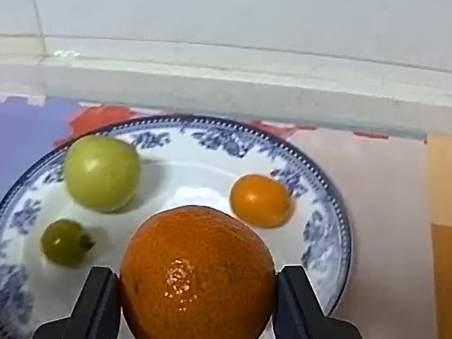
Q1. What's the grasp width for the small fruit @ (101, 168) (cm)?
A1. 4.8 cm

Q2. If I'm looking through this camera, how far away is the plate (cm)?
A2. 34.6 cm

